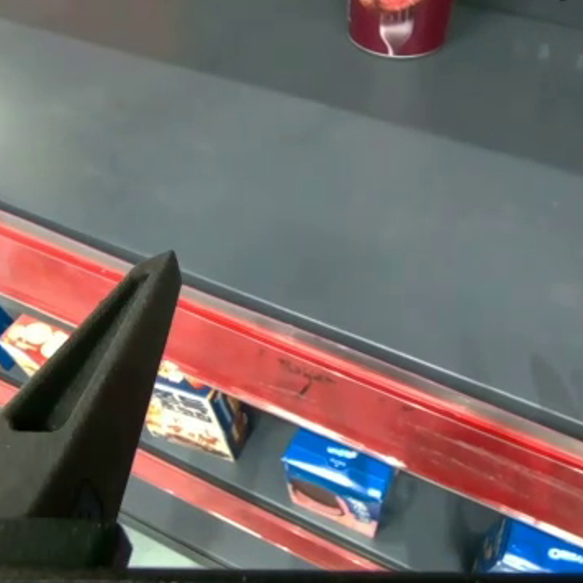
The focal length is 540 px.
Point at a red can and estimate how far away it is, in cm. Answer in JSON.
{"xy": [397, 20], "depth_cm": 33.7}
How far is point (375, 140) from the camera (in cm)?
30.6
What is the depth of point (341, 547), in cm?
50.8
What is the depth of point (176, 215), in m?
0.270
